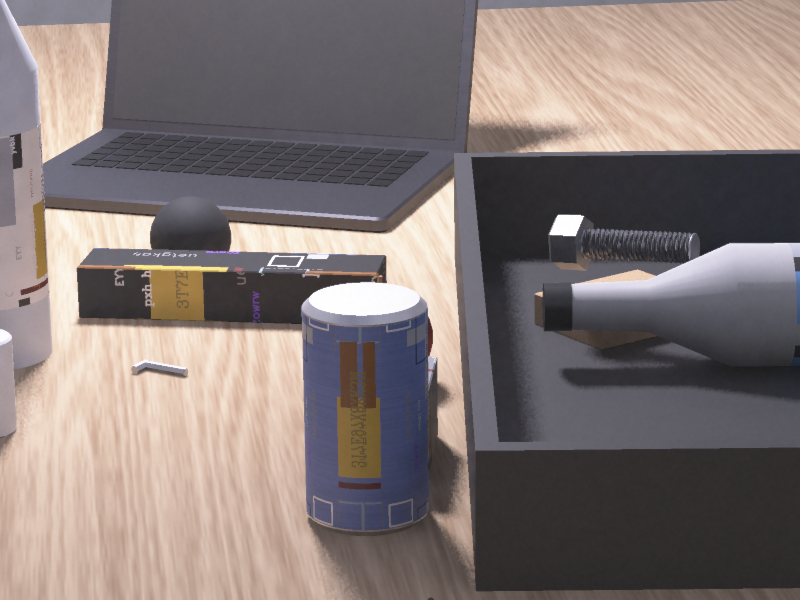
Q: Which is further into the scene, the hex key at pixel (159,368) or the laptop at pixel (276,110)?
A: The laptop
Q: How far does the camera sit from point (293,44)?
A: 7.2 feet
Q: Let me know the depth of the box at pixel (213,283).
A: 5.8 feet
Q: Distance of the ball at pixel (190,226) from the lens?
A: 6.0 feet
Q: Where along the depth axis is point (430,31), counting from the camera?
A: 7.1 feet
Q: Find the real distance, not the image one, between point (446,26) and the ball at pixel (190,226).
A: 1.3 feet
